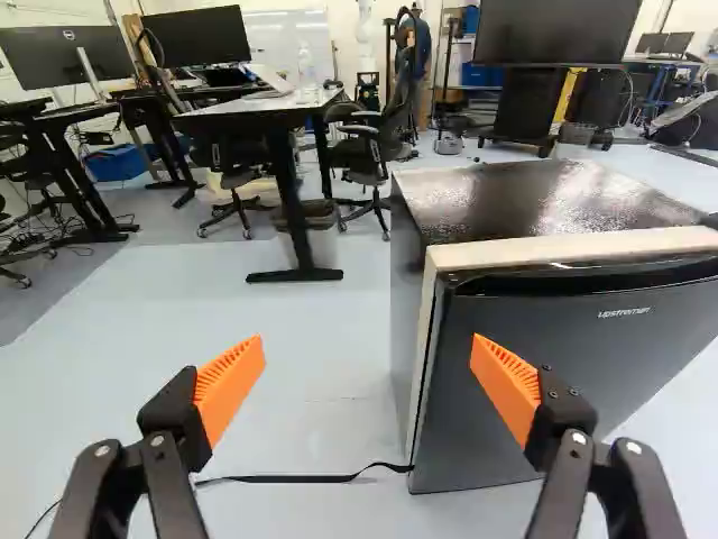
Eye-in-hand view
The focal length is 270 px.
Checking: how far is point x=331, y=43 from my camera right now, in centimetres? Roughly 331.3 centimetres.
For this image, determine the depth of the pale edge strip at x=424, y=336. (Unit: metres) Roughly 0.408 metres.
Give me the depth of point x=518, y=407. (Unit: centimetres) Roughly 12.7 centimetres.
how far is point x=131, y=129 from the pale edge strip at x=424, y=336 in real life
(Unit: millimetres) Roughly 3519 millimetres.
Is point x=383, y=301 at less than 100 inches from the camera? Yes.
